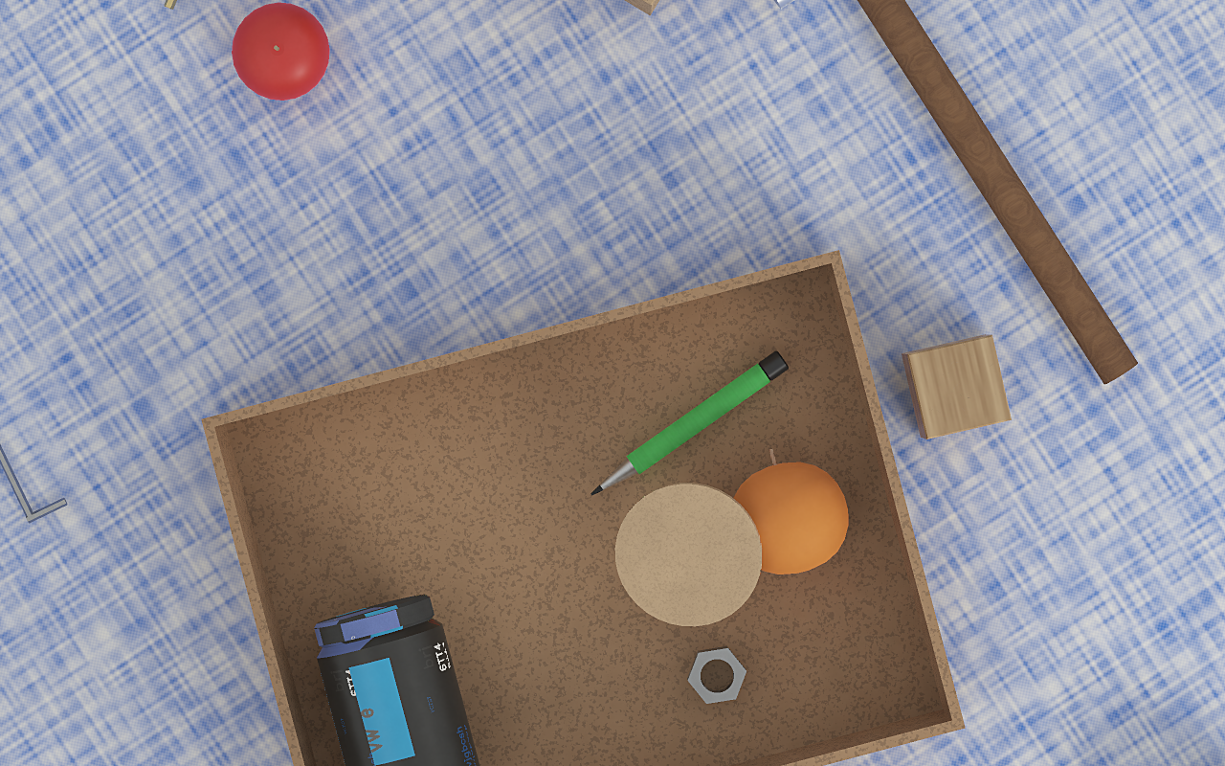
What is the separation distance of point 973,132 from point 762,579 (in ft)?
1.008

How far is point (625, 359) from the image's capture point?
2624mm

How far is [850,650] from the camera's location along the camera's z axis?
262.7 centimetres

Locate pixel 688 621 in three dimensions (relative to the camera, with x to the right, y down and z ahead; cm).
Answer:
(4.7, 14.6, 257.4)

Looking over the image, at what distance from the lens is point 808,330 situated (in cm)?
262.4

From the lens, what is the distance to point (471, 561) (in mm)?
2626

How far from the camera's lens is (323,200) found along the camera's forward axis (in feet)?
8.614

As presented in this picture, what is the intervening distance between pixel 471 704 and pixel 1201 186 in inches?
21.98

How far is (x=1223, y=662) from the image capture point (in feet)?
8.630

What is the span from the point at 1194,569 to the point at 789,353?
11.30 inches

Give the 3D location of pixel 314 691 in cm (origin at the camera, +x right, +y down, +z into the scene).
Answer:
(-18.6, 19.3, 262.8)

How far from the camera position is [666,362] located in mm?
2624

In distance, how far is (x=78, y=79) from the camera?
262.4cm

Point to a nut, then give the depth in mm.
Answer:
[722, 693], 2611 mm

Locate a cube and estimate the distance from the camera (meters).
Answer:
[956, 386], 2.574 meters

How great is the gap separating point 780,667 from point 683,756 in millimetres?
82
